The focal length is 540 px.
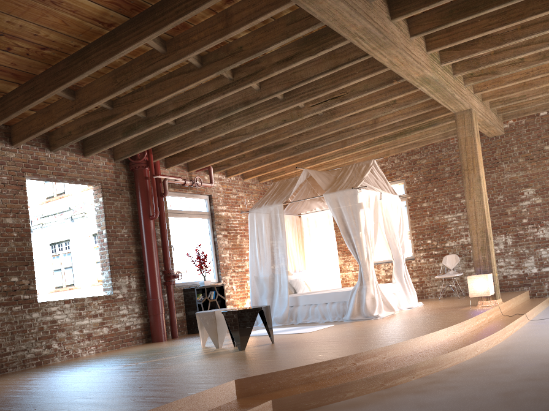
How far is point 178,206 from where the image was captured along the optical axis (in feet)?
34.3

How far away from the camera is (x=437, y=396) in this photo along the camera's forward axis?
4.19 meters

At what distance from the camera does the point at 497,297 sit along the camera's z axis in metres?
8.27

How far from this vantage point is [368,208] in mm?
8905

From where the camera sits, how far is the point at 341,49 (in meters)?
6.94

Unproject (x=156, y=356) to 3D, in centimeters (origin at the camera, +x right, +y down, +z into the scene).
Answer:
(-151, 193, 682)

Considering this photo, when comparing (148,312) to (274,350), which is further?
(148,312)

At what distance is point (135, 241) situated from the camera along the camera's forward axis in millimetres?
9295

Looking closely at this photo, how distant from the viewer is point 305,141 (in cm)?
994

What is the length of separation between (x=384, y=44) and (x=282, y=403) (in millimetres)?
3827

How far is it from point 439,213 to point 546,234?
2.15 m

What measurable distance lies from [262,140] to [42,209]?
21393 millimetres

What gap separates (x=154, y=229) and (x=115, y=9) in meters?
4.49

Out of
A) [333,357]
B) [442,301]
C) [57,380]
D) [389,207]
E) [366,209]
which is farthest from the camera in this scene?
[442,301]

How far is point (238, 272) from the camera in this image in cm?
1143

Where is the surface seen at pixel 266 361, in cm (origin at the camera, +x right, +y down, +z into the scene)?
(-7, 153, 520)

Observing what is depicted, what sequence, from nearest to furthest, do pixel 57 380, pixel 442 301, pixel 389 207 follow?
pixel 57 380 → pixel 389 207 → pixel 442 301

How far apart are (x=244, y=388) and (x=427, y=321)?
11.5 ft

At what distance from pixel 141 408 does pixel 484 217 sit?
21.1 feet

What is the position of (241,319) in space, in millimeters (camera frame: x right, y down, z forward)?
(-392, 1364, 6395)

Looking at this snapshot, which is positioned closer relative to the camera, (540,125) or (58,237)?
(540,125)

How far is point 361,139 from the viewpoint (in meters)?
10.6

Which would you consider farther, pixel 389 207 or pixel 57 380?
pixel 389 207
